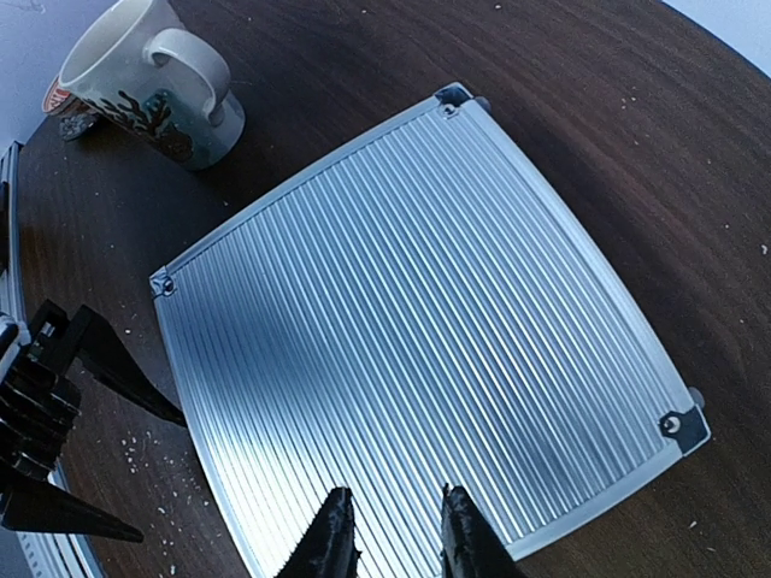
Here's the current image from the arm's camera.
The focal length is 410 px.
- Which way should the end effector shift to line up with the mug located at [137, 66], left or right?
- left
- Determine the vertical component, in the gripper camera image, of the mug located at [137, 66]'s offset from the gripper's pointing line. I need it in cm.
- up: 13.3 centimetres
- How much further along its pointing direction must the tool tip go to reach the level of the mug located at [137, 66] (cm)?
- 16.8 centimetres
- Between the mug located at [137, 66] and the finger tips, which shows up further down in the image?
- the finger tips
